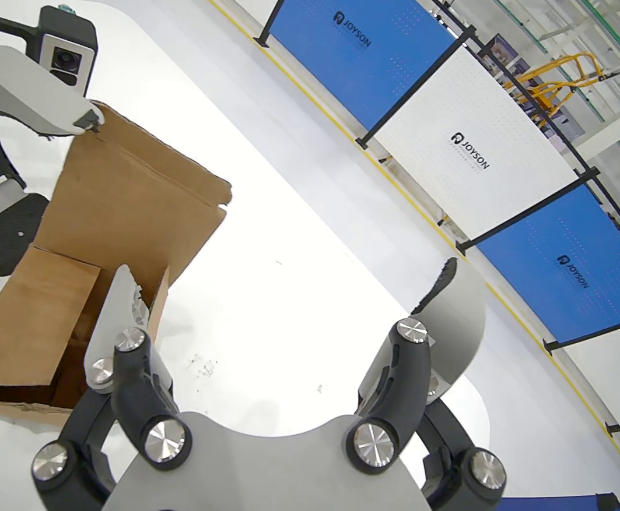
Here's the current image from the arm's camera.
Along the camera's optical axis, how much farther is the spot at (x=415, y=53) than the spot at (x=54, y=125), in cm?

The spot at (x=415, y=53) is farther by 207cm.

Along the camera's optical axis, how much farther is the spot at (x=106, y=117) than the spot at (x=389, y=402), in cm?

The spot at (x=106, y=117) is farther by 4cm.

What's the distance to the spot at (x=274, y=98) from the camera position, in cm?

The camera is 207cm from the spot at (x=274, y=98).

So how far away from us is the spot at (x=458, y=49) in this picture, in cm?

Around 208cm.

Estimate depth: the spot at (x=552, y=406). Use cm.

Somewhere near 229cm.

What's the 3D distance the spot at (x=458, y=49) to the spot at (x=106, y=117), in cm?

About 270cm, straight-line.

